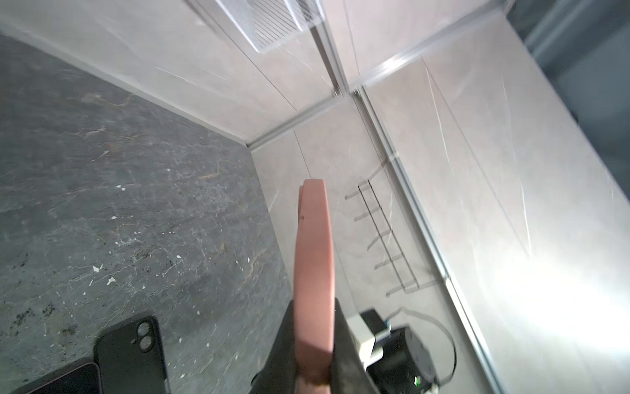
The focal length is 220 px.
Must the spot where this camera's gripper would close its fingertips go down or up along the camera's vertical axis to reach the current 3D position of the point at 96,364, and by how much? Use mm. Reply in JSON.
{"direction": "down", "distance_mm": 150}

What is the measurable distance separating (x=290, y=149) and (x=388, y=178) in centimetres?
38.8

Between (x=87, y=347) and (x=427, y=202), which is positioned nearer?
(x=87, y=347)

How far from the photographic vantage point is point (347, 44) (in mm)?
625

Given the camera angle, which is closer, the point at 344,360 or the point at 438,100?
the point at 344,360

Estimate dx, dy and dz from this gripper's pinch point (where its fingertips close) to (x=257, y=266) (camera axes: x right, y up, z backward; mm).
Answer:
(-161, -157, -530)

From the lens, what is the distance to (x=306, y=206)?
0.082 meters

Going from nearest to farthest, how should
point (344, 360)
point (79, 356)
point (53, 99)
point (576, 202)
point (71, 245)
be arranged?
point (344, 360), point (79, 356), point (71, 245), point (53, 99), point (576, 202)

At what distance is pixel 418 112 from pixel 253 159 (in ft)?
2.002

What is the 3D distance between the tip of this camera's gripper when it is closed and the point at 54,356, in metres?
0.344

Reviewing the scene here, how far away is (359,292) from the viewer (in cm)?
73.5

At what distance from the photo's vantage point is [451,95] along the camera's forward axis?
706 millimetres

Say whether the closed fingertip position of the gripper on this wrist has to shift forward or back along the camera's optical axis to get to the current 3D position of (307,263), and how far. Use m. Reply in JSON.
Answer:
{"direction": "back", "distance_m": 0.028}

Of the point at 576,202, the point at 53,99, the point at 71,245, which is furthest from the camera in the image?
the point at 576,202

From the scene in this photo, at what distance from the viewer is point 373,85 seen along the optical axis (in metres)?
0.792

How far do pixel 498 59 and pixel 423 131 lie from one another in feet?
0.944

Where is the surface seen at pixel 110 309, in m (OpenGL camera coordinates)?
(-0.278, -0.155, -0.300)

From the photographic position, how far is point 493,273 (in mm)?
625

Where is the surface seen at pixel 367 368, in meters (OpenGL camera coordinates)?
(0.071, -0.224, -0.292)

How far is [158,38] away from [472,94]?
2.741ft

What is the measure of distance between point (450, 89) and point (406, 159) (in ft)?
0.807

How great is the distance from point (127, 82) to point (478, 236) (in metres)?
0.955

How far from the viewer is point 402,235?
0.709 meters

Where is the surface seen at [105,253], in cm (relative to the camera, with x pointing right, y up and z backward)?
(-30.1, -8.9, -31.8)

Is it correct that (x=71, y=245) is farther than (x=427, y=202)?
No

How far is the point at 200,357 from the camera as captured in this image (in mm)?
386

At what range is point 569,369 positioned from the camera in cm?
55.4
